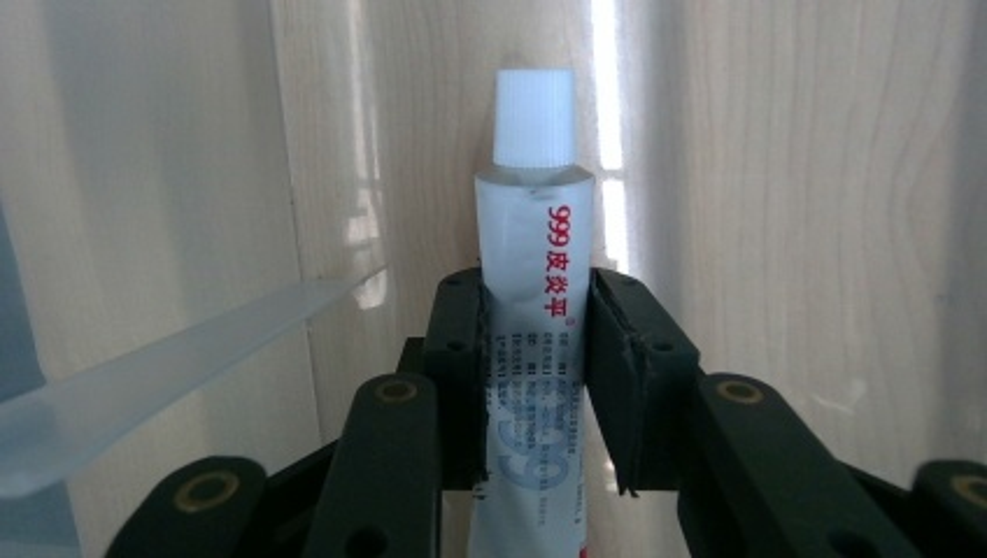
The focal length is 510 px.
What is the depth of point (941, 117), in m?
0.119
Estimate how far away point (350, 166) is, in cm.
12.2
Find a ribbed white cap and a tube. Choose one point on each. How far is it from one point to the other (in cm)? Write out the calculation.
Ribbed white cap: pixel (536, 115), depth ≈ 8.5 cm
Tube: pixel (531, 189), depth ≈ 8.5 cm
Difference across the image ≈ 1.3 cm
Depth difference = 8.5 − 8.5 = 0.0 cm
Distance = √(difference across the image² + depth difference²) = √(1.3² + 0.0²) = 1.3 cm
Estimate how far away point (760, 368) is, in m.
0.130
